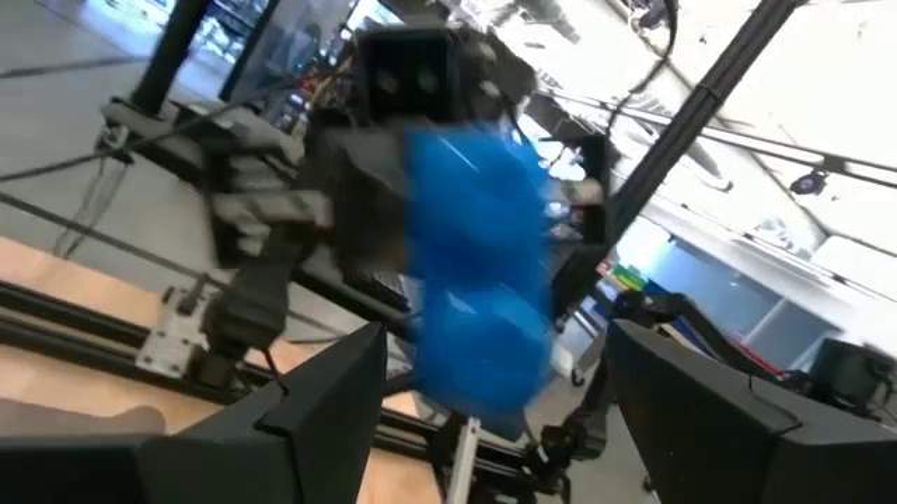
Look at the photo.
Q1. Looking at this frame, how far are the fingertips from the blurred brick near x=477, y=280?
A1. 0.015 m.

